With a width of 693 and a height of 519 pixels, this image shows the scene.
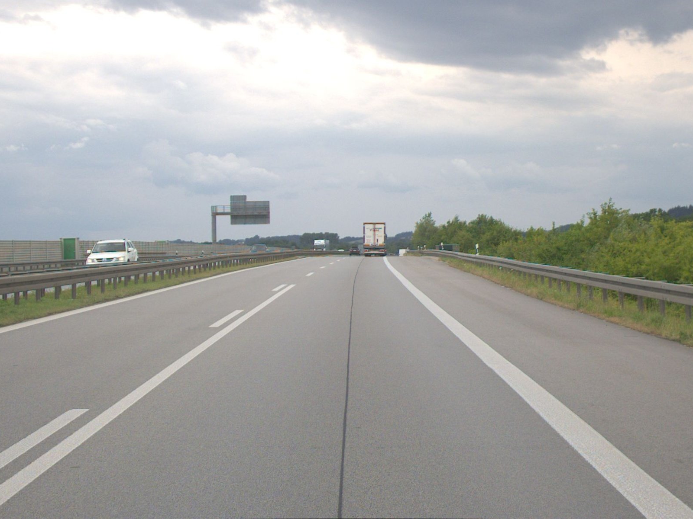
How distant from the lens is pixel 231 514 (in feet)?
26.7

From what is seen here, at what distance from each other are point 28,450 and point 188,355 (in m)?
8.11

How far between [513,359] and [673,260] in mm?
23795

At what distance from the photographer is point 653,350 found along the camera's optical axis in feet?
65.2

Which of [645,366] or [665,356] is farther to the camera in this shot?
[665,356]

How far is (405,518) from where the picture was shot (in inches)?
317

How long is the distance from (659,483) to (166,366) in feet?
28.4

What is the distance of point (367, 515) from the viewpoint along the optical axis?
8.17 m

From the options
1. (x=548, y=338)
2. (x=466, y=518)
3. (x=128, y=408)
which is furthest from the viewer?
(x=548, y=338)

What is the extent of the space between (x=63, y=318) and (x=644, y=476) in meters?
18.8

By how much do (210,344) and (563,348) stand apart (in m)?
4.83

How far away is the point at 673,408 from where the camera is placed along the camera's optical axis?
13.3 meters

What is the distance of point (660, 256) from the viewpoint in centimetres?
4326

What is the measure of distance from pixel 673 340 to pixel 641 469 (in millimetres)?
12442

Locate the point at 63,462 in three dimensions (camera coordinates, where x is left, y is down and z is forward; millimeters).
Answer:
(1883, 1344, 9907)

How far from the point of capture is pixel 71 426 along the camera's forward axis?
1177cm

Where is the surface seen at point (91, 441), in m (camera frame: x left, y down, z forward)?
(1.87, 1.33, 10.91)

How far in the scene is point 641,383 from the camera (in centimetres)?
1546

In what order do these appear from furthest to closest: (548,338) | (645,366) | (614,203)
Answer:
(614,203) > (548,338) > (645,366)

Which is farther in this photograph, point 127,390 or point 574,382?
point 574,382

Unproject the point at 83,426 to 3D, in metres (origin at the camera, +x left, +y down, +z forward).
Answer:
(2.09, 1.32, 11.83)

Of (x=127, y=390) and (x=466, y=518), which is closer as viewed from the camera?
(x=466, y=518)

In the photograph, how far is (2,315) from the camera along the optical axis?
2626cm
